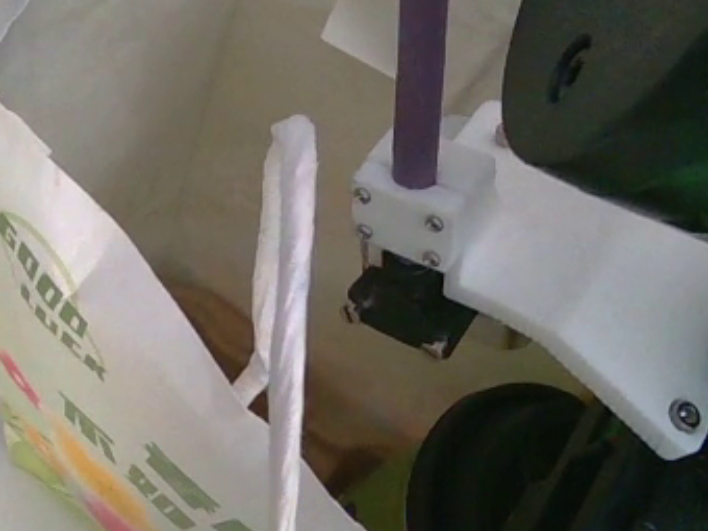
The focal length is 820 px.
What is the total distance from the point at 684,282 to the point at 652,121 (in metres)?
0.099

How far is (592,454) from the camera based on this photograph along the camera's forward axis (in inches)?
6.36

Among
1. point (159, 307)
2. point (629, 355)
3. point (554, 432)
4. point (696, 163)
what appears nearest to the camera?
point (696, 163)

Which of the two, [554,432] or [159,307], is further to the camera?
[554,432]

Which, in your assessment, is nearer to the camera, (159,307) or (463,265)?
(159,307)

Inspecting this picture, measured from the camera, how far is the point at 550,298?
0.498ft

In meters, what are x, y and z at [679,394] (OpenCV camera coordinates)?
(0.058, 0.023, 0.151)

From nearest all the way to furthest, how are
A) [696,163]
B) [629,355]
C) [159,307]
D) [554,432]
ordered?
1. [696,163]
2. [159,307]
3. [629,355]
4. [554,432]

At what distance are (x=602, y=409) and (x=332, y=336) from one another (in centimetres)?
19.5

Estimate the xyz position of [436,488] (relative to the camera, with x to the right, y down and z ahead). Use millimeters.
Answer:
(24, 65, 239)

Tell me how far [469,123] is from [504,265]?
3.5cm

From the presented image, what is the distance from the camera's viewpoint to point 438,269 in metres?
0.155

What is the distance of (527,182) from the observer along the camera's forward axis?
6.41 inches

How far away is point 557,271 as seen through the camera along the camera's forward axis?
0.507 feet

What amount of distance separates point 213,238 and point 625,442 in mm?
238

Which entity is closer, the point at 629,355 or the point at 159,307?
the point at 159,307

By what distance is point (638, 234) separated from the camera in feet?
0.526

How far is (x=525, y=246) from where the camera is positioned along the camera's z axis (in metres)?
0.157

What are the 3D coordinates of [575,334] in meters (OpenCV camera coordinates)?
(0.039, 0.012, 0.149)

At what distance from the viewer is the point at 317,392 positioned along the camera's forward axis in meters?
0.359

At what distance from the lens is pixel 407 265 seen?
0.530 feet

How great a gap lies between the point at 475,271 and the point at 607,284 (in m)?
0.024
